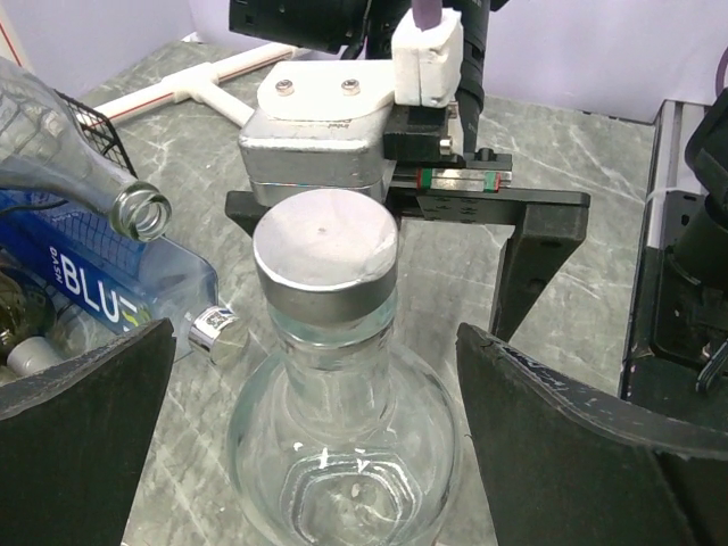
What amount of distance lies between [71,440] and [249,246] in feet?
1.217

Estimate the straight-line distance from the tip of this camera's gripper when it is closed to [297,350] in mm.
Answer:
28

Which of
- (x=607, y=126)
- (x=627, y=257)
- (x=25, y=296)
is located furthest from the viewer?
(x=607, y=126)

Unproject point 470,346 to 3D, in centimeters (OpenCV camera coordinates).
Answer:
(2.9, 2.0, 13.5)

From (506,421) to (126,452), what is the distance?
0.291ft

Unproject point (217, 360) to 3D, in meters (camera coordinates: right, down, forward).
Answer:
(-0.095, 0.056, 0.311)

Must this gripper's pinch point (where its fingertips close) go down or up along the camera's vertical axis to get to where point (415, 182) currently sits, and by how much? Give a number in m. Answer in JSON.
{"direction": "up", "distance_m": 0.052}

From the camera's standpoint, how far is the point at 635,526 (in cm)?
6.4

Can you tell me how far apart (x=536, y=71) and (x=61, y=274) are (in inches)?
23.29

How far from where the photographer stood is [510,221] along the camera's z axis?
0.196 m

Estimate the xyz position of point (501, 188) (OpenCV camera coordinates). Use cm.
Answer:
(5.0, -3.1, 18.2)

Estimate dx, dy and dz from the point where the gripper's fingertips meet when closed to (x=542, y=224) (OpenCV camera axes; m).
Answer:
(0.078, -0.035, 0.028)

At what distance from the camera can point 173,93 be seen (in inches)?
24.20

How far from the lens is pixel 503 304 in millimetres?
222

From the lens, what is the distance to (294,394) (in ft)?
0.479

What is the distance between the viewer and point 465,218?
0.201 meters

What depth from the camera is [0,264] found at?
0.339 m

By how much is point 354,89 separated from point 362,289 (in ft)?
0.211

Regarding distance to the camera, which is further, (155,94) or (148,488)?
(155,94)

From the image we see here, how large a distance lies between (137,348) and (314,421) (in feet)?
0.190

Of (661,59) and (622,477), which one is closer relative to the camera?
(622,477)

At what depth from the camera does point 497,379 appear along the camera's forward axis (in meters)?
0.113

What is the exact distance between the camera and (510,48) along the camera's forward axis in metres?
0.637

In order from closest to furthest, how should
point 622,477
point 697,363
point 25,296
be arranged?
point 622,477
point 25,296
point 697,363

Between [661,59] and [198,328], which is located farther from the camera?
[661,59]

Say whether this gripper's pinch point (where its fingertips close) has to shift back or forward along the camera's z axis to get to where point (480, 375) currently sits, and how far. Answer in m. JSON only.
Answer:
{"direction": "back", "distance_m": 0.023}

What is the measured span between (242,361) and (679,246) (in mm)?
356
